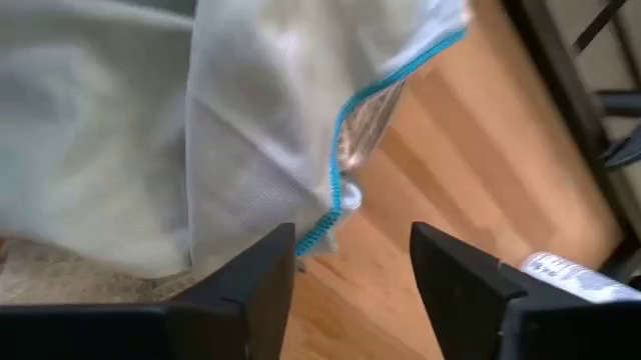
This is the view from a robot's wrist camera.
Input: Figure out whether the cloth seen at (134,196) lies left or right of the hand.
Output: To reach the cloth seen at (134,196), the hand has to go left.
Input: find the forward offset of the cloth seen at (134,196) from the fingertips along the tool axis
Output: In the gripper's forward direction, the gap from the tips to the cloth seen at (134,196) measures 3.8 centimeters.
